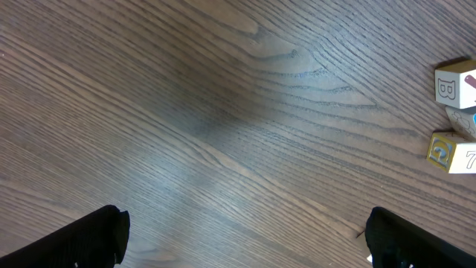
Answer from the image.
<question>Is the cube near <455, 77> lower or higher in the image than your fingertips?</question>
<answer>higher</answer>
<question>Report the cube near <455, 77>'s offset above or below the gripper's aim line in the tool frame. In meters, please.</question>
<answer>up 0.03 meters</answer>
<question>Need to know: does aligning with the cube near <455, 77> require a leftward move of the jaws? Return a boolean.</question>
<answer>false</answer>
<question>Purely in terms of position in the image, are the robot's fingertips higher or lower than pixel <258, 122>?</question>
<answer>lower</answer>
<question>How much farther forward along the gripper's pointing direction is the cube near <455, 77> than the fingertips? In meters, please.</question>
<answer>0.12 meters</answer>
